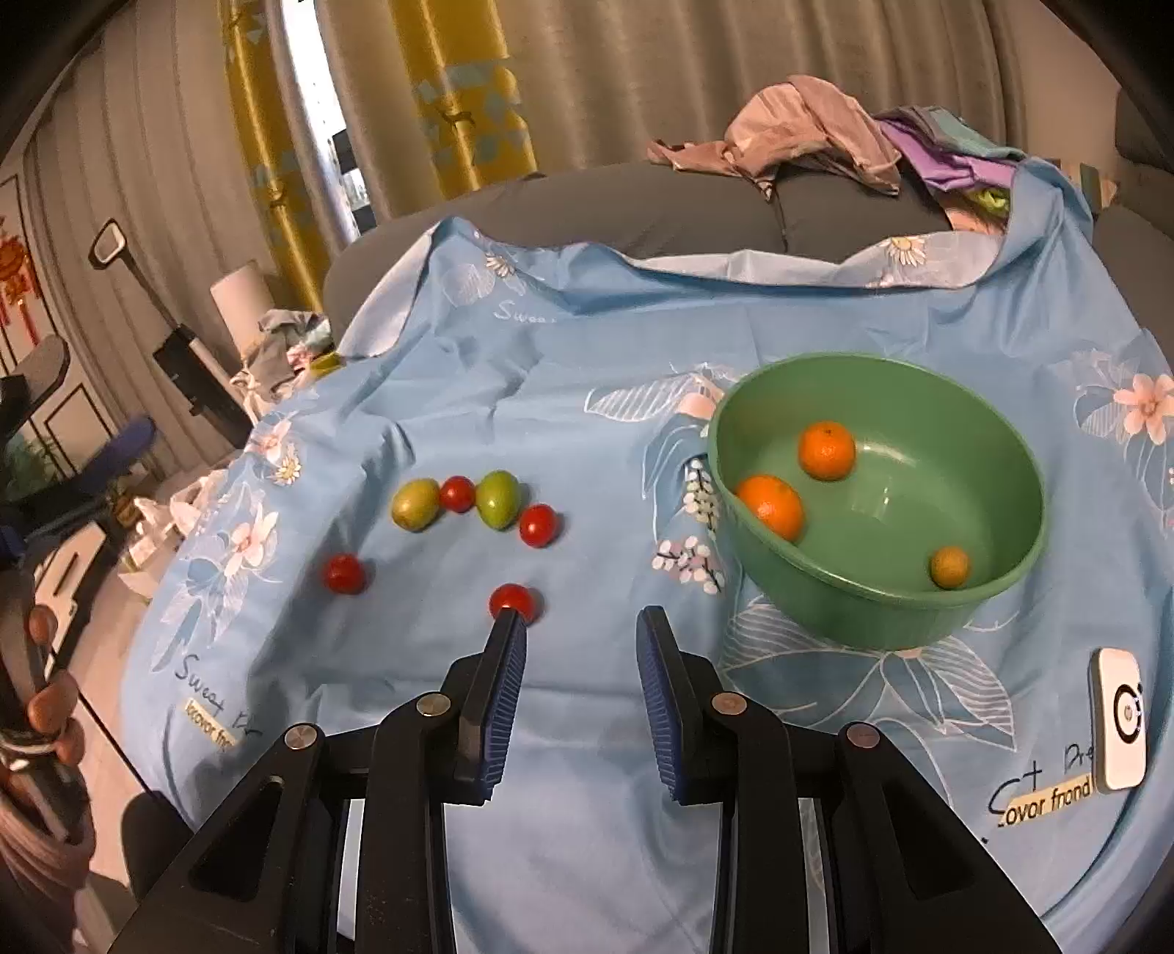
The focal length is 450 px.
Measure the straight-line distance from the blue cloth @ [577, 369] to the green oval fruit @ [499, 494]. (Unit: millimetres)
202
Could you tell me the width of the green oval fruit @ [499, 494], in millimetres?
32
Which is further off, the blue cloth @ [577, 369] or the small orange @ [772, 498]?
blue cloth
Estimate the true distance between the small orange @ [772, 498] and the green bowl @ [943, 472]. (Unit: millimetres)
146
